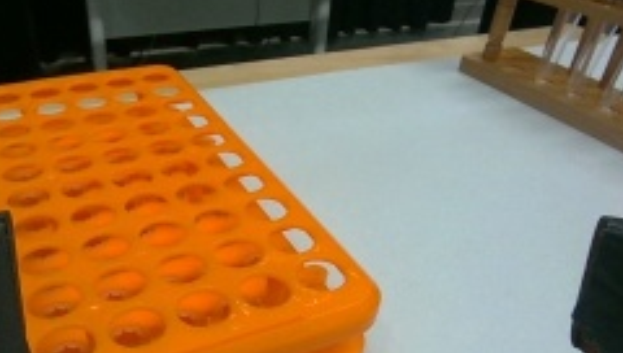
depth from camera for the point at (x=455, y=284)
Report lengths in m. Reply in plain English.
Relative to the camera, the point at (x=455, y=284) sits at a depth of 0.283 m.

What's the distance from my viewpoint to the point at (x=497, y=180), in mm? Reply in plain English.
In this image, the depth of the point at (x=497, y=180) is roughly 376 mm.

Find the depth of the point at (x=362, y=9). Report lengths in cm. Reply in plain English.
From the viewpoint of this photo, the point at (x=362, y=9) is 260.7 cm away.

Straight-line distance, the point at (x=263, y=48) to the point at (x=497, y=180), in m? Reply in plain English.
The distance from the point at (x=263, y=48) to the point at (x=497, y=180) is 2.110 m.

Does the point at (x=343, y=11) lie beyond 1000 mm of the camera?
Yes.

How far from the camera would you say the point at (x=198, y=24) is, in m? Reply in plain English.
The distance from the camera to the point at (x=198, y=24) is 1.846 m.

